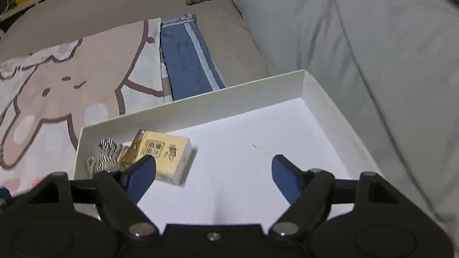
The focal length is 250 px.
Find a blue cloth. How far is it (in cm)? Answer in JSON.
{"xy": [193, 72], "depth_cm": 40.9}
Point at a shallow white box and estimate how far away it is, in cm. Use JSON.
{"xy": [237, 127], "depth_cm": 32.0}
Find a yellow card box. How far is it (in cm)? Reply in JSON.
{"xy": [171, 151], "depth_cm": 27.5}
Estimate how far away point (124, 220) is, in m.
0.058
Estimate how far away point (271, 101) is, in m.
0.334
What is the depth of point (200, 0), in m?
0.639
